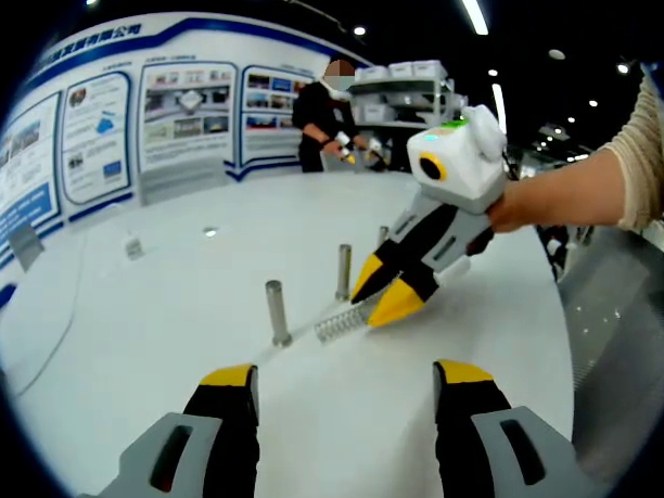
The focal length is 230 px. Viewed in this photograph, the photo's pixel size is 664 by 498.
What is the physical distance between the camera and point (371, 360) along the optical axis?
0.163 m

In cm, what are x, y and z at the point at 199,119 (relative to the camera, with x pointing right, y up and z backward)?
(-117.4, 114.1, -154.4)

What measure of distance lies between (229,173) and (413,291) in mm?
2229

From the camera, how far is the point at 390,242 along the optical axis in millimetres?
213

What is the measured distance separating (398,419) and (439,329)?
10.3 centimetres

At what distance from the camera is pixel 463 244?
159mm

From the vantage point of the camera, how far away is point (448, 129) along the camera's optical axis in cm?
14.6

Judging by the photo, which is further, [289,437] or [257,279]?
[257,279]

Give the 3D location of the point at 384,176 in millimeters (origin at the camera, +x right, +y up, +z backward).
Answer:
(309, 434, -1297)

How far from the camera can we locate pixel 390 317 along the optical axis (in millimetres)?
176

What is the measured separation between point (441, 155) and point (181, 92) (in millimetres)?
2197

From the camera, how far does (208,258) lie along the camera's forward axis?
12.24 inches

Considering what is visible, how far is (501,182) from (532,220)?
0.197 ft

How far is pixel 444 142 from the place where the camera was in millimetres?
140

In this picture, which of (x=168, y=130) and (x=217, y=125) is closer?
(x=168, y=130)

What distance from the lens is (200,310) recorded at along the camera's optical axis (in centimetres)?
20.6

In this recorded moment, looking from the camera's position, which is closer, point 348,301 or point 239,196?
point 348,301

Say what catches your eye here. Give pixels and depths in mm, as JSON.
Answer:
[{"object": "spring", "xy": [340, 321], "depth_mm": 195}]
